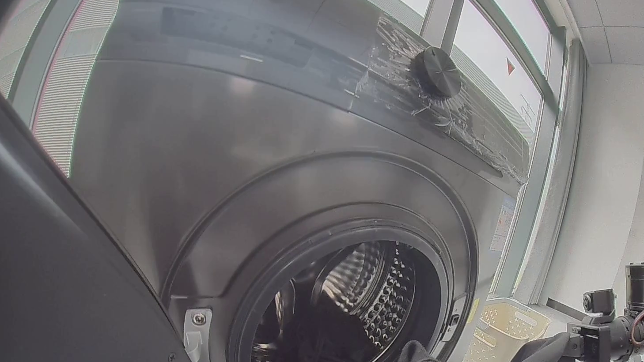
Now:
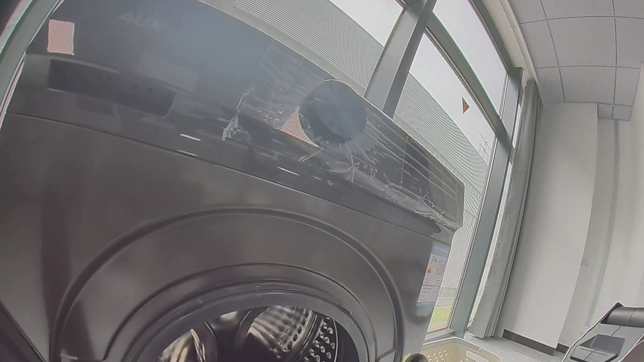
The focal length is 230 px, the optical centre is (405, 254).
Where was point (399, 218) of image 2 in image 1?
[481, 169]
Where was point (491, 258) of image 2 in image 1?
[538, 223]
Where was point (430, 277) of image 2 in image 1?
[500, 227]
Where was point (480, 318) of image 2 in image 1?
[525, 285]
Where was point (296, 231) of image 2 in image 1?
[406, 175]
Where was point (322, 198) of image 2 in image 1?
[427, 147]
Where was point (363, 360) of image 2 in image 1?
[444, 298]
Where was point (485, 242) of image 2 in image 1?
[532, 207]
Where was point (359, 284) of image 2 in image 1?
[448, 228]
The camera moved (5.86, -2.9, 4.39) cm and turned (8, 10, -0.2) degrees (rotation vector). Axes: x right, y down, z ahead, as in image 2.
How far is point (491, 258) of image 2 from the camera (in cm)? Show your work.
Match in image 1: (538, 223)
Lens distortion: too large to triangulate
Estimated depth: about 207.9 cm
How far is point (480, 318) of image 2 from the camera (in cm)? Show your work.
Match in image 1: (525, 285)
Lens distortion: too large to triangulate
Estimated depth: about 208.4 cm
